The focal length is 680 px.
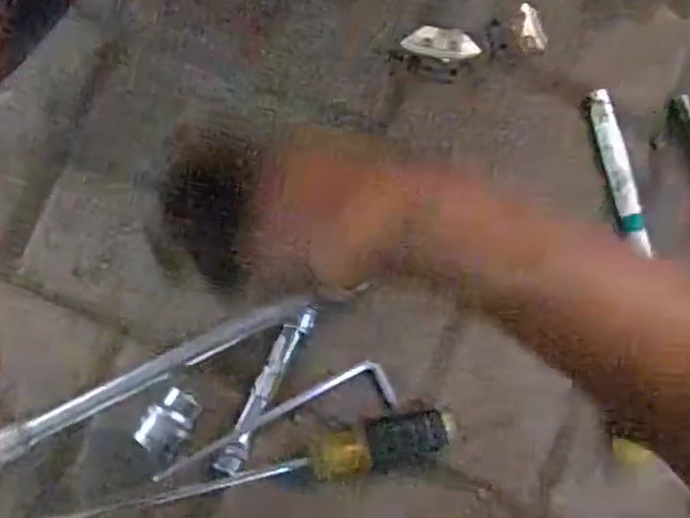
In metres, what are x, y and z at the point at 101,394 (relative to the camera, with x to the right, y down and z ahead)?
(-0.168, 0.094, 0.461)

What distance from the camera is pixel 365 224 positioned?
1.737 feet

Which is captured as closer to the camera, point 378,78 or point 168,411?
point 168,411

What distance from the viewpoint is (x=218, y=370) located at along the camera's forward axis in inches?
18.61

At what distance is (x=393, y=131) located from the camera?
0.54 m

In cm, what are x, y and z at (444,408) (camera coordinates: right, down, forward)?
(7.1, 10.7, 49.2)

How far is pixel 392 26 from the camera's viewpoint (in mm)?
547

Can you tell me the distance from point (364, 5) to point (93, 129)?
0.769ft

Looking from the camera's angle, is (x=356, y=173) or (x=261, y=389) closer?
(x=261, y=389)

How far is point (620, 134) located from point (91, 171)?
16.16 inches

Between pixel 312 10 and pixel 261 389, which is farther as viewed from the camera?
pixel 312 10

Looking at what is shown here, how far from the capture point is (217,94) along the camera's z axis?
52.5 centimetres

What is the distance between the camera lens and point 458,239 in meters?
0.53

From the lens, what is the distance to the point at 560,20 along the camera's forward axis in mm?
568

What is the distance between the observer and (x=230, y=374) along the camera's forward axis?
0.47m

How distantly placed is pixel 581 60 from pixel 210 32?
300 mm

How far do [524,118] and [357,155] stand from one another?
0.14 m

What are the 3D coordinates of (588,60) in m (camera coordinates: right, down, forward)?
(0.198, -0.161, 0.568)

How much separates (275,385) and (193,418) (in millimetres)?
62

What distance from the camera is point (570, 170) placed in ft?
1.81

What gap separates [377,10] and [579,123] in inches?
7.27
